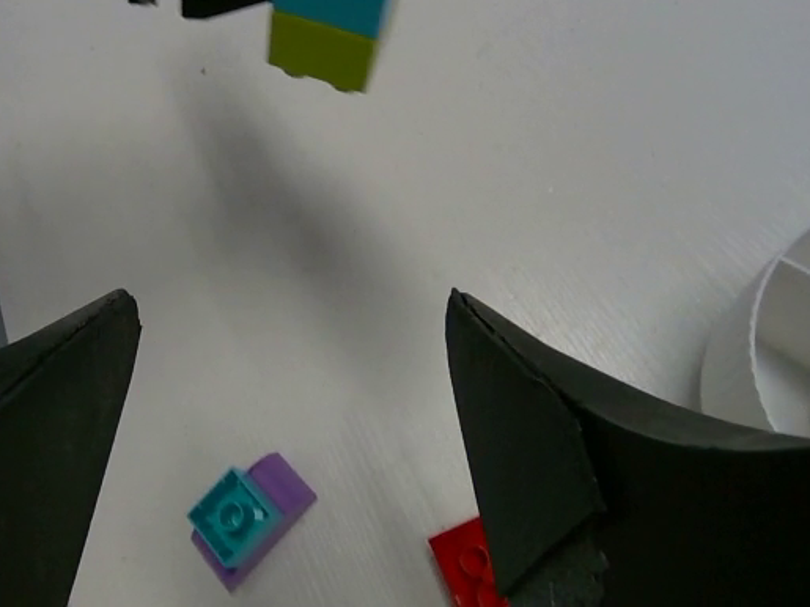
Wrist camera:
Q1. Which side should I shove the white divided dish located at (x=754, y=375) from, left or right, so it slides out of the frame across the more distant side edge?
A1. right

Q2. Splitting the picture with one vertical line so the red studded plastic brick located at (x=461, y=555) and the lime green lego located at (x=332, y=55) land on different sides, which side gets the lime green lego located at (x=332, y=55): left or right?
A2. left

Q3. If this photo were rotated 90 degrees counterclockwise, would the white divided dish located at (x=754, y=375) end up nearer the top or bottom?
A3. top

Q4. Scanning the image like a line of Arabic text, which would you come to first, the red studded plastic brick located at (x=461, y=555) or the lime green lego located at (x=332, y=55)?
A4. the red studded plastic brick

